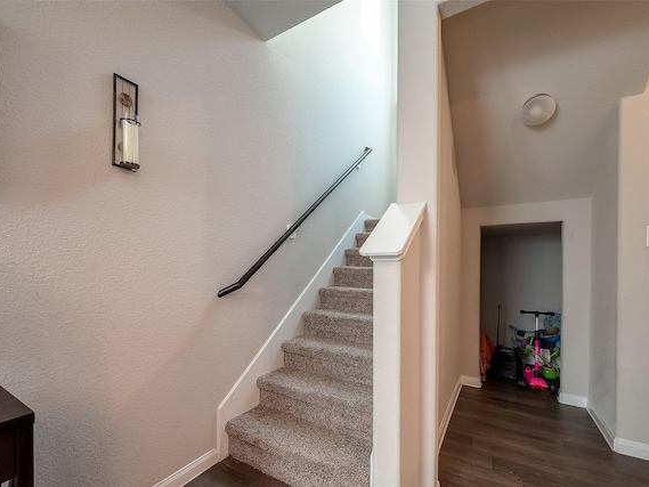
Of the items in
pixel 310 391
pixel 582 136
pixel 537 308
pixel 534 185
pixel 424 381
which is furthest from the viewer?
pixel 537 308

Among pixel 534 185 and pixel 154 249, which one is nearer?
pixel 154 249

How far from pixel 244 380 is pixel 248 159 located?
147 centimetres

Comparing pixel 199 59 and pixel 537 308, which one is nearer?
pixel 199 59

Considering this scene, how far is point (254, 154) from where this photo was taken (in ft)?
7.03

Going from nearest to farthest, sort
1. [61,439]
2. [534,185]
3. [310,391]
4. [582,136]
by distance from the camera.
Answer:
[61,439] < [310,391] < [582,136] < [534,185]

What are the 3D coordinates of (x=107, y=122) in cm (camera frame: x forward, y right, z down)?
(135, -96, -53)

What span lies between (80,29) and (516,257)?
4348 millimetres

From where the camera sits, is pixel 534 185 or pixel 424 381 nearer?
pixel 424 381

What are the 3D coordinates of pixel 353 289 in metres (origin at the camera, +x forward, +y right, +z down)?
(2.63, 0.24, 0.39)

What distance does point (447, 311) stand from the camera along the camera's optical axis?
2273 millimetres

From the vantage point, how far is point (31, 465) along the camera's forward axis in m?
0.83

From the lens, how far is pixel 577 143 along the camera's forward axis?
7.56 feet

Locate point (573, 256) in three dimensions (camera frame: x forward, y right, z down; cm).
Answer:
(270, 217, 11)

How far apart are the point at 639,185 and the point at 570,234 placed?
0.78 meters

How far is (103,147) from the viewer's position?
134 centimetres

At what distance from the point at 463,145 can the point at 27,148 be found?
269cm

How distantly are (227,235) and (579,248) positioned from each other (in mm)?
2915

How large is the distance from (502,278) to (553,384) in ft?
4.18

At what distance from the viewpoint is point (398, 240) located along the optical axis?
50.8 inches

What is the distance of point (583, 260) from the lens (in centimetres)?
266

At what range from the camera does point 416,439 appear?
1.52 metres

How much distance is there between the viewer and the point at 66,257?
1222mm
